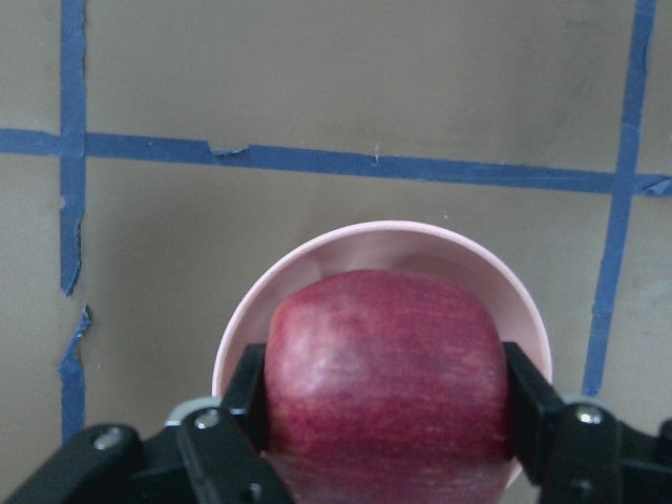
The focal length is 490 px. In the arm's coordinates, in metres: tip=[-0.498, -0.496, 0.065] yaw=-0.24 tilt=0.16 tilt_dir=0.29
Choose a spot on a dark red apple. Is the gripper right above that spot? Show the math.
Dark red apple: pixel (389, 385)
Spot straight below the gripper: (379, 369)
Gap right in the image ≈ -0.004 m
Gap up in the image ≈ 0.010 m (measured parallel to the ground, though from here the point appears below the landing spot)
Image right, in the arm's axes = (cos(yaw), sin(yaw)) = (cos(-0.24), sin(-0.24)) = (0.971, -0.238)
Image up, in the arm's axes = (-sin(yaw), cos(yaw)) = (0.238, 0.971)
Move = gap right × image right + gap up × image up = -0.004 × (0.971, -0.238) + 0.010 × (0.238, 0.971) = (-0.002, 0.011) m
Goal = tip + move = (-0.498, -0.496) + (-0.002, 0.011) = (-0.500, -0.485) m
Length of the move = √((-0.002)² + 0.011²) = 0.011 m
Lined up (within 0.02 m)? 0.011 < 0.02, so yes
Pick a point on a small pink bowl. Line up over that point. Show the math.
Small pink bowl: pixel (406, 246)
Spot straight below the gripper: (379, 369)
Gap right in the image ≈ 0.022 m
Gap up in the image ≈ 0.033 m
Image right, in the arm's axes = (cos(yaw), sin(yaw)) = (cos(-0.24), sin(-0.24)) = (0.971, -0.238)
Image up, in the arm's axes = (-sin(yaw), cos(yaw)) = (0.238, 0.971)
Move = gap right × image right + gap up × image up = 0.022 × (0.971, -0.238) + 0.033 × (0.238, 0.971) = (0.029, 0.027) m
Goal = tip + move = (-0.498, -0.496) + (0.029, 0.027) = (-0.469, -0.469) m
Length of the move = √(0.029² + 0.027²) = 0.040 m
Lined up before the move (within 0.02 m)? 0.040 ≥ 0.02, so no
